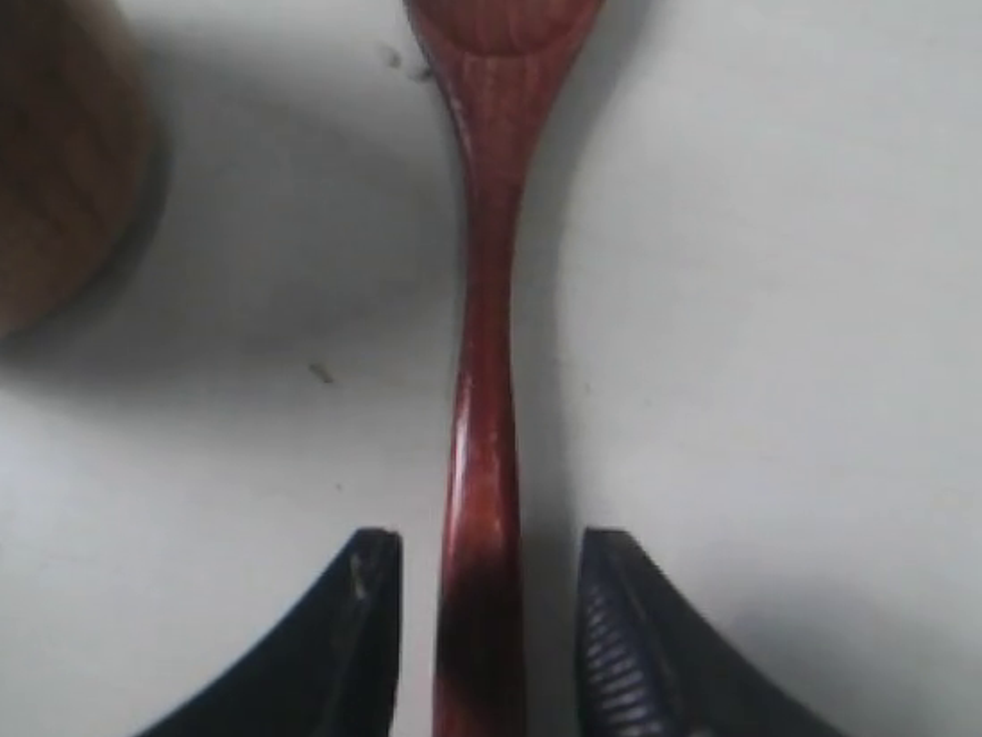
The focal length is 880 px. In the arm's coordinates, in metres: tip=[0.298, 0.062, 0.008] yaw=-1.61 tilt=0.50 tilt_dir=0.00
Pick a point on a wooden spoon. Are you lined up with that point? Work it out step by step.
Wooden spoon: at (503, 27)
Where the gripper would land: (494, 578)
Gap right in the image ≈ -0.001 m
Gap up in the image ≈ 0.094 m
Image right, in the arm's axes = (cos(yaw), sin(yaw)) = (cos(-1.61), sin(-1.61)) = (-0.039, -0.999)
Image up, in the arm's axes = (-sin(yaw), cos(yaw)) = (0.999, -0.039)
Move = gap right × image right + gap up × image up = -0.001 × (-0.039, -0.999) + 0.094 × (0.999, -0.039) = (0.094, -0.003) m
Goal = tip + move = (0.298, 0.062) + (0.094, -0.003) = (0.392, 0.059) m
Distance to move = √(0.094² + (-0.003)²) = 0.094 m
Lined up (within 0.02 m)? 0.094 ≥ 0.02, so no
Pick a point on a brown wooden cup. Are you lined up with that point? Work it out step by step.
Brown wooden cup: at (42, 135)
Where the gripper would land: (494, 578)
Gap right in the image ≈ -0.058 m
Gap up in the image ≈ 0.057 m
Image right, in the arm's axes = (cos(yaw), sin(yaw)) = (cos(-1.61), sin(-1.61)) = (-0.039, -0.999)
Image up, in the arm's axes = (-sin(yaw), cos(yaw)) = (0.999, -0.039)
Move = gap right × image right + gap up × image up = -0.058 × (-0.039, -0.999) + 0.057 × (0.999, -0.039) = (0.059, 0.056) m
Goal = tip + move = (0.298, 0.062) + (0.059, 0.056) = (0.357, 0.118) m
Distance to move = √(0.059² + 0.056²) = 0.081 m
Lined up (within 0.02 m)? 0.081 ≥ 0.02, so no
